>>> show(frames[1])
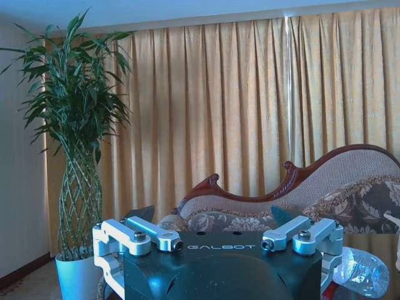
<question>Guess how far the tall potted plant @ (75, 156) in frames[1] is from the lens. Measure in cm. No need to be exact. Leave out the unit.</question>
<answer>181</answer>
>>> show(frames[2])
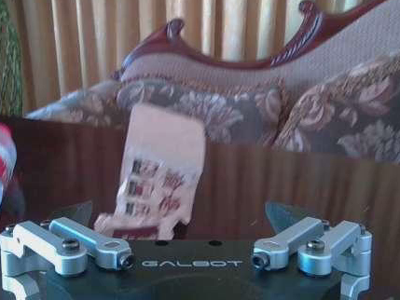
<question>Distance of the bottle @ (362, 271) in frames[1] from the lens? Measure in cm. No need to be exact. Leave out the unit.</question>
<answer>38</answer>
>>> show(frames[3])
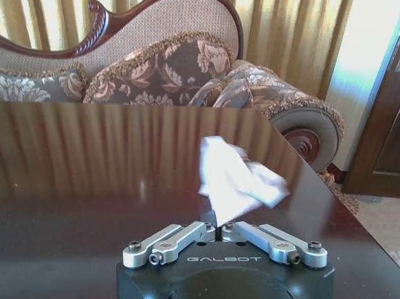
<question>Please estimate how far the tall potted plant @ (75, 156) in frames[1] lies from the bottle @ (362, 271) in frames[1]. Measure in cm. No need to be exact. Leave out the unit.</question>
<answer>186</answer>
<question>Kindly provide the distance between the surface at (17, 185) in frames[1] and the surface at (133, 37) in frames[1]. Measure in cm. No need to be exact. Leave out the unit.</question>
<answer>179</answer>
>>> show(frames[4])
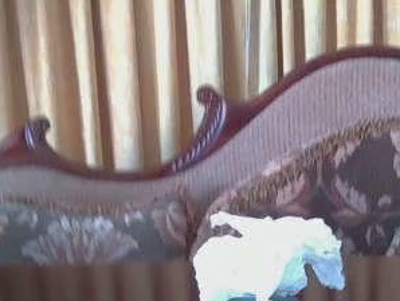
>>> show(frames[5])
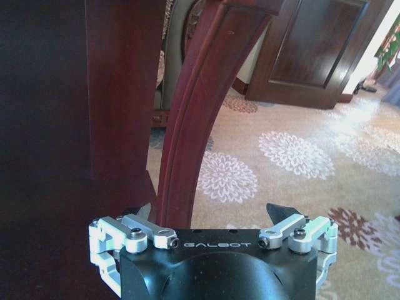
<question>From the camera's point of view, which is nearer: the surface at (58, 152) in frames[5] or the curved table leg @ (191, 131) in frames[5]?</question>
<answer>curved table leg @ (191, 131) in frames[5]</answer>
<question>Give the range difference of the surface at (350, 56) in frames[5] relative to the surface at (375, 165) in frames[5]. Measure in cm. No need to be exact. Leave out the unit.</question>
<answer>42</answer>
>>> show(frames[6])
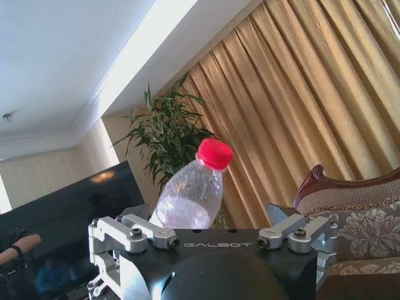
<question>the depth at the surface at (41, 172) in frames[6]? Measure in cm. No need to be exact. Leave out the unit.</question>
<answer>292</answer>
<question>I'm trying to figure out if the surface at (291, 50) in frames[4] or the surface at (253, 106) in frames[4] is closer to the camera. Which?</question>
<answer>surface at (253, 106) in frames[4]</answer>
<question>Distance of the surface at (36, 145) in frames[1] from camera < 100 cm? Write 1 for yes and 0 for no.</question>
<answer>0</answer>
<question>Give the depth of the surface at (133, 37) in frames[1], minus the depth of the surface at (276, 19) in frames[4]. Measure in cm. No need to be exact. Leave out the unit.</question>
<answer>34</answer>
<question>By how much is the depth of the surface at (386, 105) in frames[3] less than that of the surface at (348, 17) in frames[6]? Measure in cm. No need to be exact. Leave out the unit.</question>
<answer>35</answer>
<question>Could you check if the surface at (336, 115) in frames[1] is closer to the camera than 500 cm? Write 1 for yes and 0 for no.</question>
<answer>1</answer>
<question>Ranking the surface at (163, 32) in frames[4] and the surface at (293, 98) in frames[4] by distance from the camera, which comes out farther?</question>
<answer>surface at (163, 32) in frames[4]</answer>
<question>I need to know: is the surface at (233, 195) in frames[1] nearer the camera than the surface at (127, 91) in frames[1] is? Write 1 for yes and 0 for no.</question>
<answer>1</answer>
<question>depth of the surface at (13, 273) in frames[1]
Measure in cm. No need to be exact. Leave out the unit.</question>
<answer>214</answer>
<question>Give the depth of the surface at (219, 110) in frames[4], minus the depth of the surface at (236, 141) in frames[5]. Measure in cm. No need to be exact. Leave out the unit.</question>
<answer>39</answer>
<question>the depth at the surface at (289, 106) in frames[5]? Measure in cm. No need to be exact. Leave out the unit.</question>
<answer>194</answer>
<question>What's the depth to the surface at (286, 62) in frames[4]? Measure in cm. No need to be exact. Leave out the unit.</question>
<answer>219</answer>
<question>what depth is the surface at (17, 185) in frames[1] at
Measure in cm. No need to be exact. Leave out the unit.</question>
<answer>222</answer>
